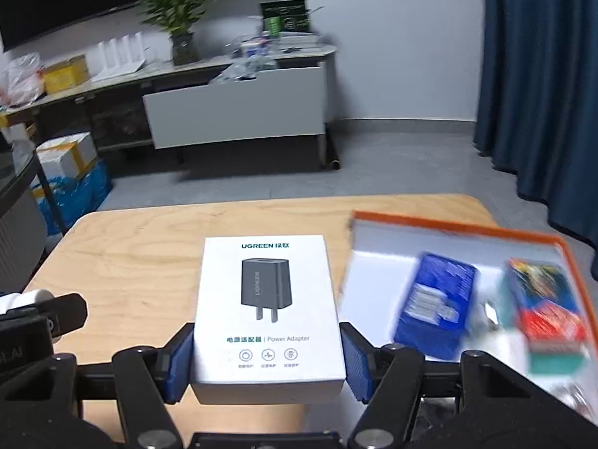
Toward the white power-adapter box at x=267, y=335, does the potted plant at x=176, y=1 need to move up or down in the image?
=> down
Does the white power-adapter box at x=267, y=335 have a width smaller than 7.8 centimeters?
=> yes
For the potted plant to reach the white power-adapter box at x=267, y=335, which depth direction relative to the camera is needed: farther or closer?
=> closer
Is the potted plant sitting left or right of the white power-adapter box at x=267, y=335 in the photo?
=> left
